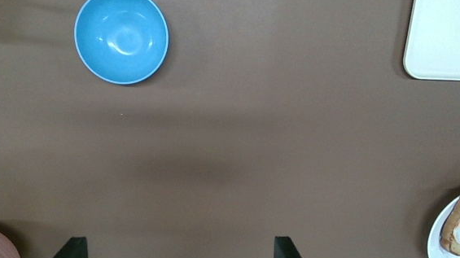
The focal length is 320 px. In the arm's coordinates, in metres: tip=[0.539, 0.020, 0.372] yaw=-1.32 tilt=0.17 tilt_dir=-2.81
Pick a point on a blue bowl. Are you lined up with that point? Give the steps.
Blue bowl: at (120, 27)
Going straight down, the gripper lands at: (192, 103)
Gap right in the picture ≈ -0.109 m
Gap up in the picture ≈ 0.124 m
Picture right, in the arm's axes = (cos(yaw), sin(yaw)) = (cos(-1.32), sin(-1.32)) = (0.248, -0.969)
Picture up, in the arm's axes = (-sin(yaw), cos(yaw)) = (0.969, 0.248)
Move = gap right × picture right + gap up × picture up = -0.109 × (0.248, -0.969) + 0.124 × (0.969, 0.248) = (0.093, 0.136) m
Goal = tip + move = (0.539, 0.020) + (0.093, 0.136) = (0.632, 0.156) m
Length of the move = √(0.093² + 0.136²) = 0.165 m
Lined up (within 0.02 m)? 0.165 ≥ 0.02, so no
